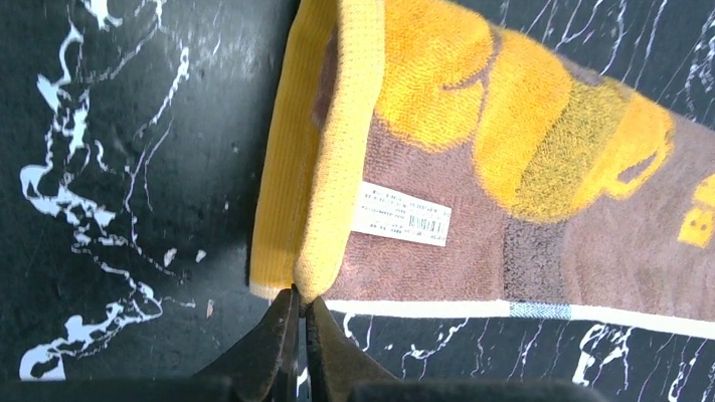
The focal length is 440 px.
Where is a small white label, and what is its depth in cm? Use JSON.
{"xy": [394, 215], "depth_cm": 18.1}
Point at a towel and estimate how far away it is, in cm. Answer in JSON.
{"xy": [483, 179], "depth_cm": 19.7}
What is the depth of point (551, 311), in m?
0.25
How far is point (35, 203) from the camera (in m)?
0.14
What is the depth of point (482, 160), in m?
0.19
